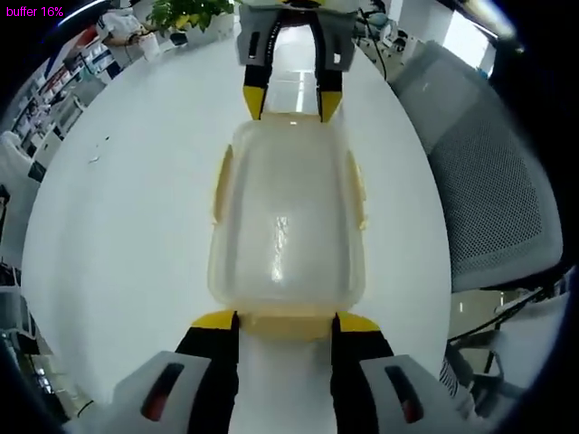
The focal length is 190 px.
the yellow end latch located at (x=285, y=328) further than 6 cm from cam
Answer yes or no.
yes

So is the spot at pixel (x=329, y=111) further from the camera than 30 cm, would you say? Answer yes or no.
no

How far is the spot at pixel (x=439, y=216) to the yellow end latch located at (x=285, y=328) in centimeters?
21.8 cm

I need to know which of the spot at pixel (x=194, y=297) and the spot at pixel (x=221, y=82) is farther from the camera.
the spot at pixel (x=221, y=82)

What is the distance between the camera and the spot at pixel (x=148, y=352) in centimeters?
12.7 cm

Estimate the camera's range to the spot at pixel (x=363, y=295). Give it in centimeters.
15.4 cm

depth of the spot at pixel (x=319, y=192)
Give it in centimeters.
16.2 cm

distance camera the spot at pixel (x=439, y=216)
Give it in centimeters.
18.2 cm

